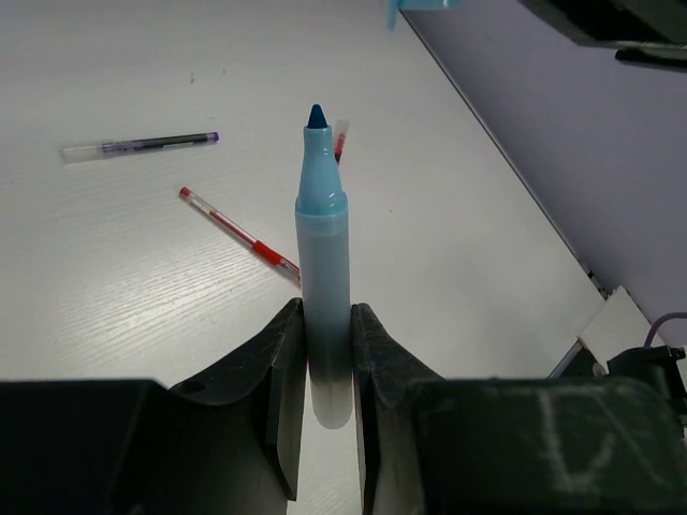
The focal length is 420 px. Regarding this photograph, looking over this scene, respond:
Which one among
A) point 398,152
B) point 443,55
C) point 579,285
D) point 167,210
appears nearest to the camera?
point 167,210

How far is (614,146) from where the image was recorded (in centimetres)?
64.5

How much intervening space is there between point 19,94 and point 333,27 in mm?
435

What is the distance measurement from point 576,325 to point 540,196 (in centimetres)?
25.8

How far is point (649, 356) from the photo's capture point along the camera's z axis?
1.373 feet

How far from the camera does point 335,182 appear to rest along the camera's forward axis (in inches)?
4.30

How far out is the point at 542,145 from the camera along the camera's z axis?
72.1cm

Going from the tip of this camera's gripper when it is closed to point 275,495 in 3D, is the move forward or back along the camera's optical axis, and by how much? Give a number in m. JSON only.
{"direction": "back", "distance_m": 0.080}

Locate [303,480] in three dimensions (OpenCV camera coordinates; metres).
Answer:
(-0.009, 0.046, 0.088)

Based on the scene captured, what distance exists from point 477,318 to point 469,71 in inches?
19.55

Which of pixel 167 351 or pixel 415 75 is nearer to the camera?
pixel 167 351

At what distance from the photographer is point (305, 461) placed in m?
0.09

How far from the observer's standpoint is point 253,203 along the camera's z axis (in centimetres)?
42.6

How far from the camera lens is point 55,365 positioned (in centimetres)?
28.8

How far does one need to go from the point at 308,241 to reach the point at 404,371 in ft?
0.15

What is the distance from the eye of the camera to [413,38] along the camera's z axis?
2.427ft

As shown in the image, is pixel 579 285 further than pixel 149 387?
Yes

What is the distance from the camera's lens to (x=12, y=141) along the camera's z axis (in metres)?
0.34

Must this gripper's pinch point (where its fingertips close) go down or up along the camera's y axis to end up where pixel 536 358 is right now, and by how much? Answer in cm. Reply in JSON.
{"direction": "down", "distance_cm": 10.5}

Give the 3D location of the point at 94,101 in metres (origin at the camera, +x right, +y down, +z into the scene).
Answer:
(-0.235, -0.151, 0.388)

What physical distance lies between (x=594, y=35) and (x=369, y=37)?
0.62 metres

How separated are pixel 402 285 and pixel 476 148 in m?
0.33

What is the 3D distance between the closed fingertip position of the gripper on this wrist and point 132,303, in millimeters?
243

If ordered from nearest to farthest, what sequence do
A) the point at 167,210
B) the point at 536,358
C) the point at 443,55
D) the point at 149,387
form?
the point at 149,387 → the point at 167,210 → the point at 536,358 → the point at 443,55

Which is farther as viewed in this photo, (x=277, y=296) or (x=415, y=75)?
(x=415, y=75)

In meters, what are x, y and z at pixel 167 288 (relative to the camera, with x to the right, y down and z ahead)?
(-0.148, 0.020, 0.348)

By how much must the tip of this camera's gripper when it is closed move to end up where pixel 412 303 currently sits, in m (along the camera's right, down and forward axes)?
(0.080, 0.028, 0.322)
